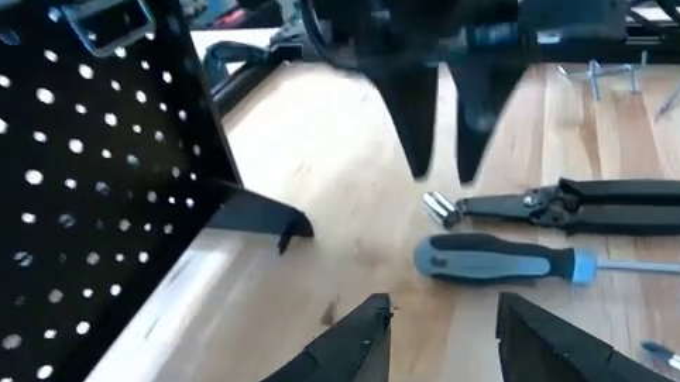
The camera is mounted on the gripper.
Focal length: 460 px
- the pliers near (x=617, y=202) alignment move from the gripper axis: right by 13 cm and down by 3 cm
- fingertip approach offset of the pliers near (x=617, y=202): 20 cm
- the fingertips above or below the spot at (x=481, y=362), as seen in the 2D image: above
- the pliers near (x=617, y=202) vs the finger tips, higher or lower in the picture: higher
